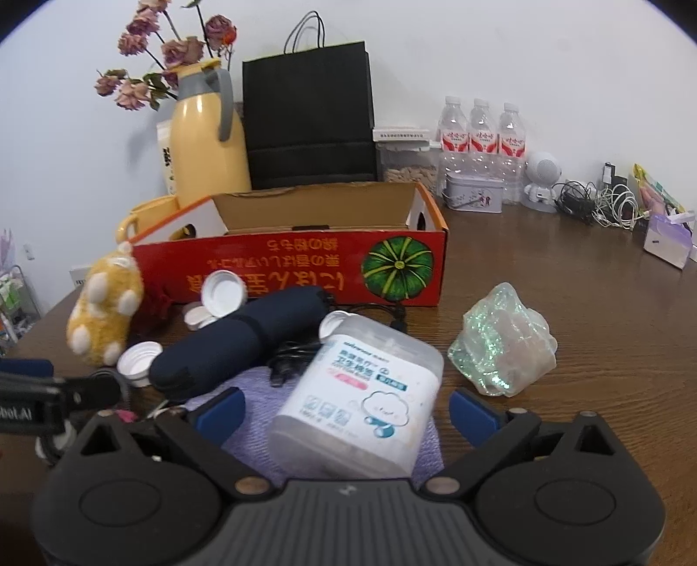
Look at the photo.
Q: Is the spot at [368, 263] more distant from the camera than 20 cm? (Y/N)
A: Y
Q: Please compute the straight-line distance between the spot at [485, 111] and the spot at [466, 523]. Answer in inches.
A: Just about 28 in.
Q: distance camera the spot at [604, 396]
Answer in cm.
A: Approximately 17 cm.
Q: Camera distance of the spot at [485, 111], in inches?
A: Looks like 21 in.
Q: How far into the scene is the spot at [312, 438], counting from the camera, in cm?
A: Around 12 cm.
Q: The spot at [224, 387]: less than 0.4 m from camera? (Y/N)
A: Y
